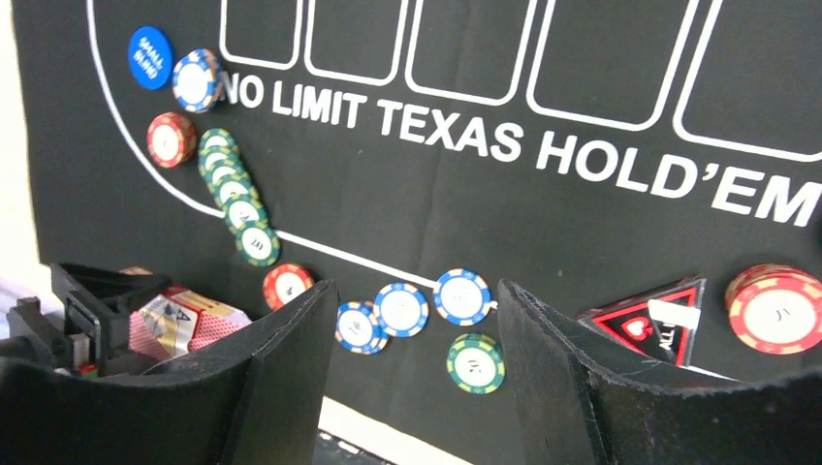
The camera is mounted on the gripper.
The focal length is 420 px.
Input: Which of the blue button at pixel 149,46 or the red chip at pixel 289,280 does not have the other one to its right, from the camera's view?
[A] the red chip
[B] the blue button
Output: [A] the red chip
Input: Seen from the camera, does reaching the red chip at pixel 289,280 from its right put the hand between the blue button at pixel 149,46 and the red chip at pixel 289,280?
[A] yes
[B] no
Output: [B] no
